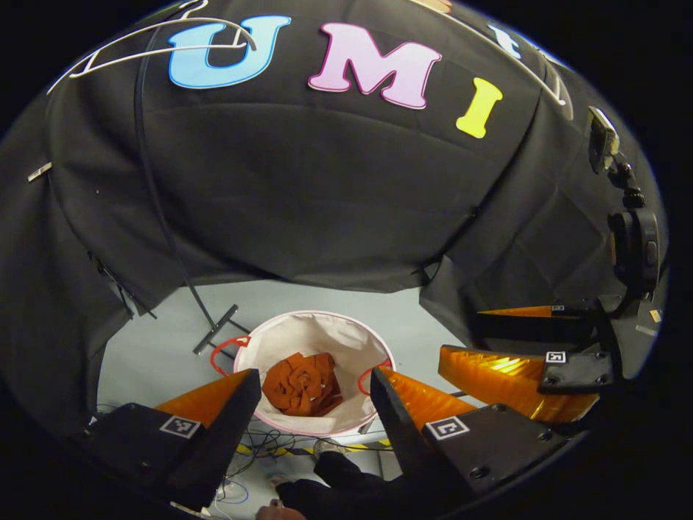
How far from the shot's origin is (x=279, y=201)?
702 millimetres

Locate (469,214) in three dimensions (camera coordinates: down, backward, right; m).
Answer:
(-0.211, -0.864, 0.512)

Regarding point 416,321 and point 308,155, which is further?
point 416,321

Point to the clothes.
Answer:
(303, 384)

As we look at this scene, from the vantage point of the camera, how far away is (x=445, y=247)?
100.1cm

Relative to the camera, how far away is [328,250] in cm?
94.1

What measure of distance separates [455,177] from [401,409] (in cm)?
84.6

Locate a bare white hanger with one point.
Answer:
(153, 46)

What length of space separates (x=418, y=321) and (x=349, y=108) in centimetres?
107.1

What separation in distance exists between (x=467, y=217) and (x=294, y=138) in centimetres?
73.7

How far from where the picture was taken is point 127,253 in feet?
2.075

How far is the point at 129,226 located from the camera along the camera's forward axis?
0.585 m

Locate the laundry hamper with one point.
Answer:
[347, 339]

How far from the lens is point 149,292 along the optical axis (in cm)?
82.5

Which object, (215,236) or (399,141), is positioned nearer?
(399,141)

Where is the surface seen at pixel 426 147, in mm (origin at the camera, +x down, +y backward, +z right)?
(-398, -636, 263)

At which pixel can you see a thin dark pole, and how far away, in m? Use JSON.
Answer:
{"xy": [161, 218], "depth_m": 0.421}

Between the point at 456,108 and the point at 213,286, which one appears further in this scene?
the point at 213,286

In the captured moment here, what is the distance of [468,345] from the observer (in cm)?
102.4

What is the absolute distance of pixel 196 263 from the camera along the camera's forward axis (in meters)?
0.835

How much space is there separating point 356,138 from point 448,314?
948mm
